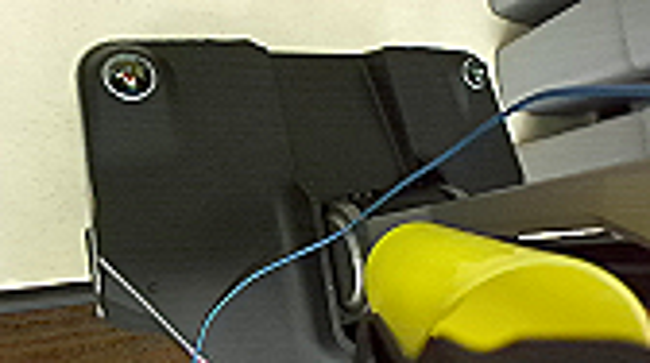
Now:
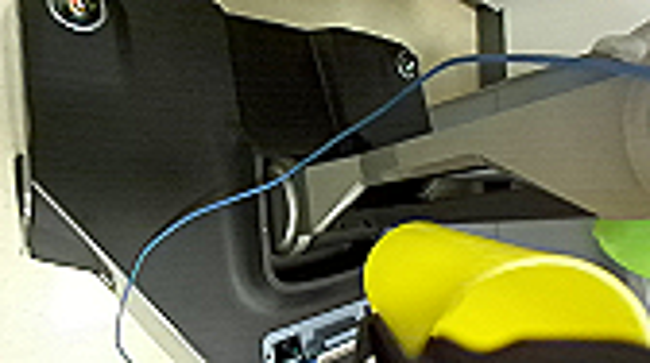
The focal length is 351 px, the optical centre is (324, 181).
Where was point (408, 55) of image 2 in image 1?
[475, 63]
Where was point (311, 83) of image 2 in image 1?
[367, 110]
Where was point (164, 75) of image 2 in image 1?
[215, 131]
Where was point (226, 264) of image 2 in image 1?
[292, 327]
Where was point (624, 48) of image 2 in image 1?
out of view
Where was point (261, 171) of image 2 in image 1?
[319, 221]
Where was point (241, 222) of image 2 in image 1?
[303, 280]
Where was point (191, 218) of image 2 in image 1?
[252, 279]
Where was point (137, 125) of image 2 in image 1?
[192, 187]
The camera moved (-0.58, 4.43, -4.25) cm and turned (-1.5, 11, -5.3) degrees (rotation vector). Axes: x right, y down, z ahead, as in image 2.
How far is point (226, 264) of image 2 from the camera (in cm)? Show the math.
In image 1: (292, 327)
Lens distortion: small
Without the rotation = (292, 327) rotated by (1.5, -11, 5.3) degrees = (209, 315)
Shift in y = 315 - 264 = 51 px
Pixels from centre = 315 - 181 = 134 px
Depth = (focal length · move down - pixels from centre · move ahead) / shift = (351 · 4.43 - 134 · (-4.25)) / 51 = (1554.93 - (-569.5)) / 51 = 2124.43 / 51 = 41.7 cm
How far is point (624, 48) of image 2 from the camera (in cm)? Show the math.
In image 1: out of view, so can't triangulate
Depth by eye ≈ 59.1 cm
